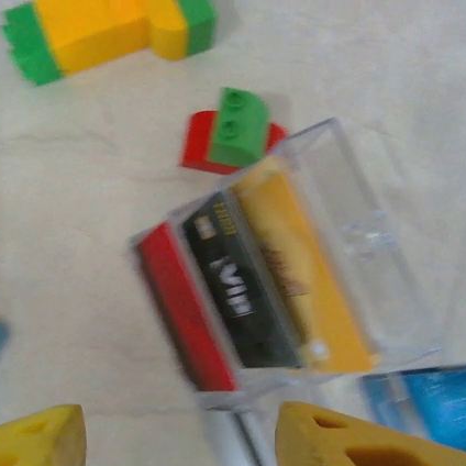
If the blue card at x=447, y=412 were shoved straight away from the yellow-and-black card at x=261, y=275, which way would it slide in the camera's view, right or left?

right

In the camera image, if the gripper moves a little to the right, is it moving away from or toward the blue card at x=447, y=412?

toward

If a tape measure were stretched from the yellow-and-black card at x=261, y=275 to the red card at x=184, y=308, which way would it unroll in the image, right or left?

left

